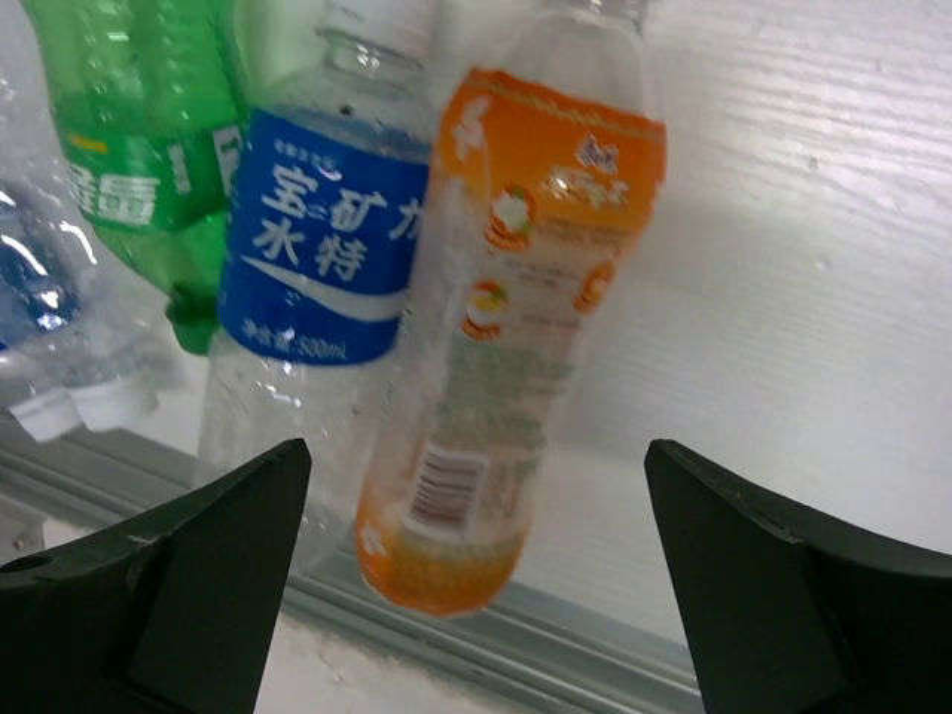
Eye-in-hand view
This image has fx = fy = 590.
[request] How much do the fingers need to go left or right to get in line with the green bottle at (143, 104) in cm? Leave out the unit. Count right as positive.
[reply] -9.7
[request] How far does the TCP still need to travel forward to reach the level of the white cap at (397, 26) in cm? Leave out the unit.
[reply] 9.3
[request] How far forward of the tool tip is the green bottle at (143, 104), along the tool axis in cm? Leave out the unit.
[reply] 8.9
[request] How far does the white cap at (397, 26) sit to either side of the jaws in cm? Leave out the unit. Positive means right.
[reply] -2.1
